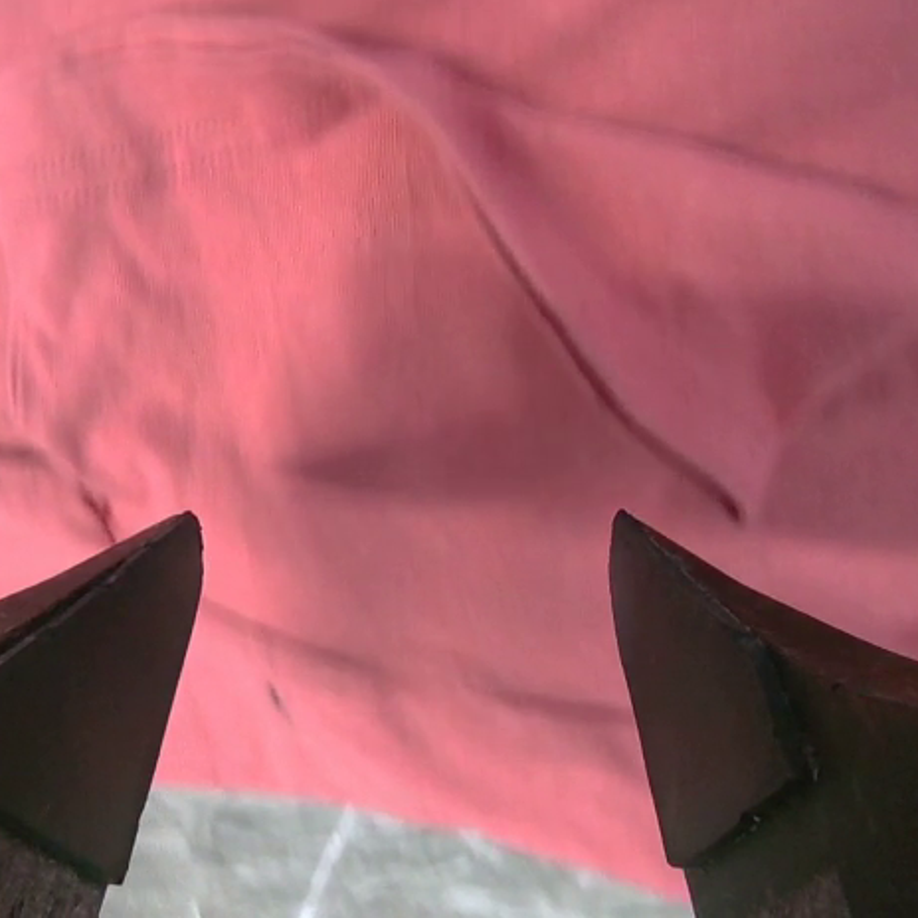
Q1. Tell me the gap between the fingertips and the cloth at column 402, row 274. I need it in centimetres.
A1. 5.4 cm.

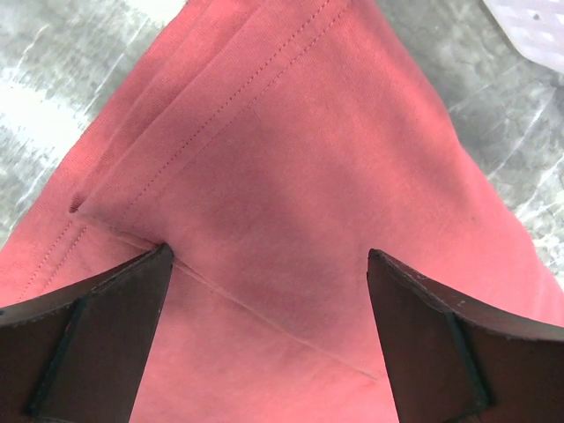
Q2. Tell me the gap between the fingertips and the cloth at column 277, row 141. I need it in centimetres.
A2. 4.8 cm.

